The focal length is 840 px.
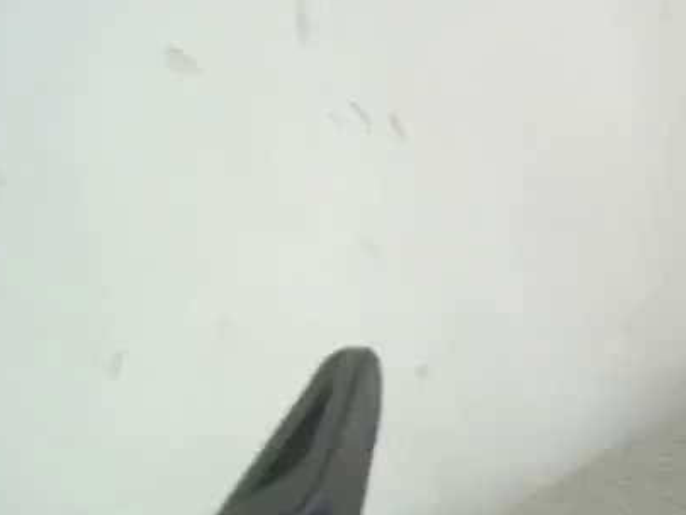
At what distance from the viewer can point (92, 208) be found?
0.439 metres

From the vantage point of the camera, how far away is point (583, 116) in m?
0.518

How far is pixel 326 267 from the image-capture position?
19.28 inches

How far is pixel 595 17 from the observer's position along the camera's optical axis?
499 millimetres

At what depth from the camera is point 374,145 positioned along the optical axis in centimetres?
47.6

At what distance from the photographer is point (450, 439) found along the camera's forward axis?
0.554 m

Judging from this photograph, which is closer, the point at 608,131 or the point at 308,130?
the point at 308,130

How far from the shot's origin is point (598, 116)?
52.1 cm

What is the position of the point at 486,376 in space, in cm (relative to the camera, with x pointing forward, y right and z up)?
(55.0, 9.3, -8.0)

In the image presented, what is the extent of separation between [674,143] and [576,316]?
0.141 metres

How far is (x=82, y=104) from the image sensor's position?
42.3cm

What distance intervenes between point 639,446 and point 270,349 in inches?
8.50

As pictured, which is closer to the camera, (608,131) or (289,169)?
(289,169)

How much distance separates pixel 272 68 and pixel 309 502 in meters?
0.383

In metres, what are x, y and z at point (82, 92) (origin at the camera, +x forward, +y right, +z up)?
(0.422, -0.115, 0.075)

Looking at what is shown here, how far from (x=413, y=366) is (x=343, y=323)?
5.7cm

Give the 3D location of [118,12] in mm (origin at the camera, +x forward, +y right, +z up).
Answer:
(416, -99, 111)

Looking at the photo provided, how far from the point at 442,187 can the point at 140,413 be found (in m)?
0.202

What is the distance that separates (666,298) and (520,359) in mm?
129

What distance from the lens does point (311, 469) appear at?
0.088 meters
